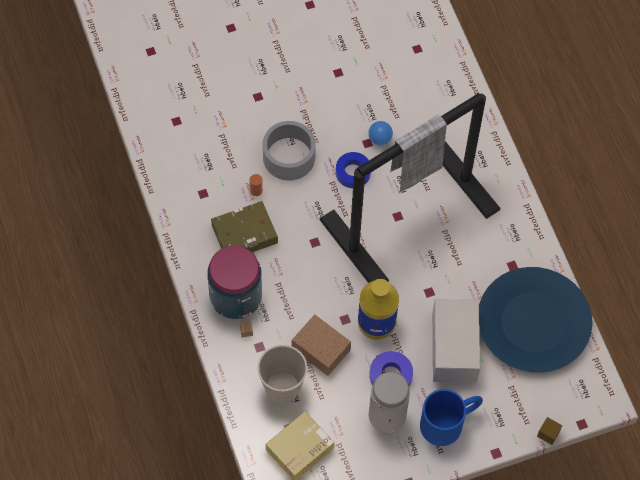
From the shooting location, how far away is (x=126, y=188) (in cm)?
417.1

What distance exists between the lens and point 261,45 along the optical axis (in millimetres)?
3331

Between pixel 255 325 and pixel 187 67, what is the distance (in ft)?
1.679

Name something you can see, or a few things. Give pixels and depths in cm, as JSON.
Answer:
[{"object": "cup", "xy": [282, 372], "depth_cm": 305.8}, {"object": "bottle", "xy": [378, 309], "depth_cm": 299.5}]

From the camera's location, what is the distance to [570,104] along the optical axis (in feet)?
14.048

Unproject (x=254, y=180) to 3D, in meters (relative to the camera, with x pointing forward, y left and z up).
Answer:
(3.168, 0.111, 0.101)

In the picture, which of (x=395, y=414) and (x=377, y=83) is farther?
(x=377, y=83)

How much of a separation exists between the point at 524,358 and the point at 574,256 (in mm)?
1083

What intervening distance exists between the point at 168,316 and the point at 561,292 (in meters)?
1.178

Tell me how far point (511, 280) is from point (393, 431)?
0.335 metres

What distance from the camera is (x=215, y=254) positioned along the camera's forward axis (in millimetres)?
3026

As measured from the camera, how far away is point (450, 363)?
3006mm

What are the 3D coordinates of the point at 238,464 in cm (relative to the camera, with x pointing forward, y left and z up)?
(299.4, 13.1, -36.1)

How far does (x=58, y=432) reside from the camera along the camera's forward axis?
3921mm

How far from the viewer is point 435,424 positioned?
9.919 feet

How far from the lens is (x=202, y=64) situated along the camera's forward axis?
130.40 inches

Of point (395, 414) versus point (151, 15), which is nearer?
point (395, 414)
